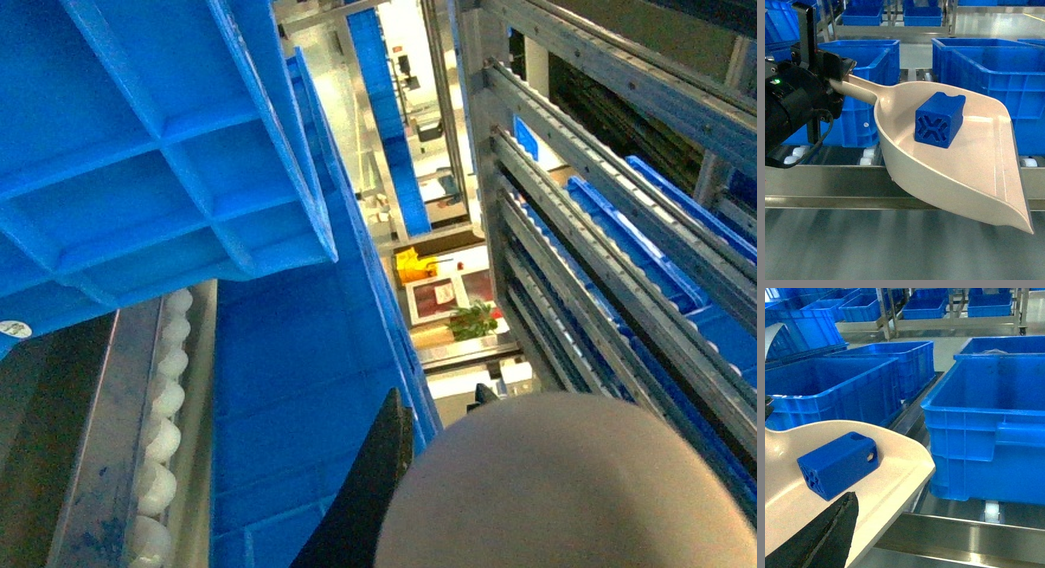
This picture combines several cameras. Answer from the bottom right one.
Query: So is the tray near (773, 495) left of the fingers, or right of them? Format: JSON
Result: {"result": "left"}
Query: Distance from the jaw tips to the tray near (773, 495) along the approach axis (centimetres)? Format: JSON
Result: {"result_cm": 14.4}
